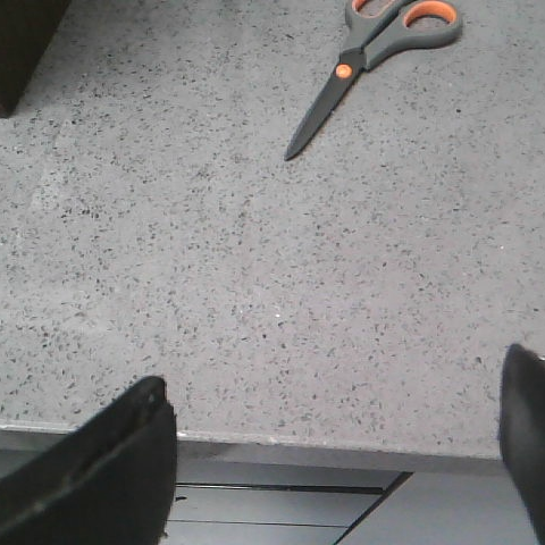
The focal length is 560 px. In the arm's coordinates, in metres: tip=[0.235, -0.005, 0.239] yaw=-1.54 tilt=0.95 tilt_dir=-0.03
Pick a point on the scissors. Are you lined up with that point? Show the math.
Scissors: at (377, 36)
Going straight down, the gripper lands at: (318, 523)
Gap right in the image ~ 0.040 m
Gap up in the image ~ 0.305 m
Image right, in the arm's axes = (cos(yaw), sin(yaw)) = (cos(-1.54), sin(-1.54)) = (0.031, -1.000)
Image up, in the arm's axes = (-sin(yaw), cos(yaw)) = (1.000, 0.031)
Move = gap right * image right + gap up * image up = 0.040 * (0.031, -1.000) + 0.305 * (1.000, 0.031) = (0.306, -0.031) m
Target = tip + move = (0.235, -0.005) + (0.306, -0.031) = (0.541, -0.036) m
Length of the move = sqrt(0.306**2 + (-0.031)**2) = 0.308 m
Lined up (within 0.02 m)? 0.308 >= 0.02, so no
